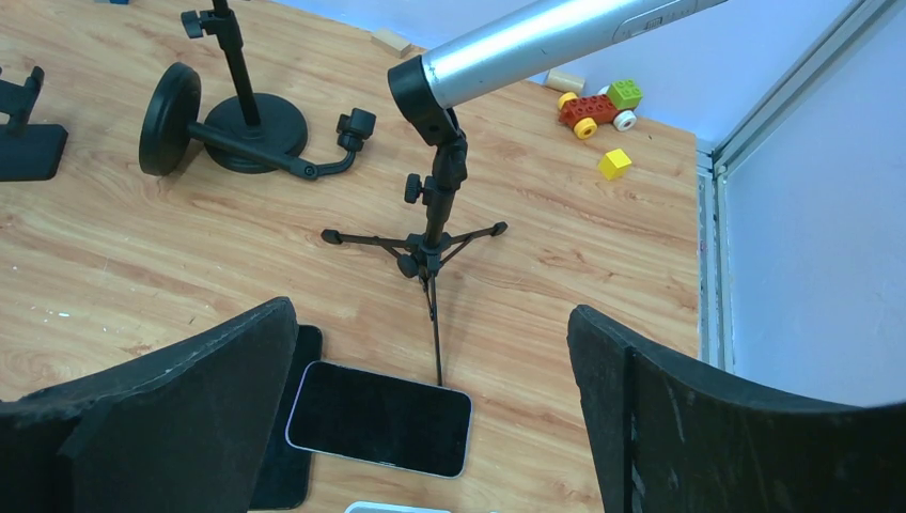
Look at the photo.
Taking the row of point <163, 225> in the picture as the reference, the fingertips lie below it.
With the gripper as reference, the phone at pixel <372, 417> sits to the left.
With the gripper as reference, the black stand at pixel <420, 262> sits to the left.
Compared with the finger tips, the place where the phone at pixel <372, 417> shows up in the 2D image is lower.
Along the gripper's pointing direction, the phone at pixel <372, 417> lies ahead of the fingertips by 6 cm.
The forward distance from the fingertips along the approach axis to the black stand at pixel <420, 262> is 17 cm.
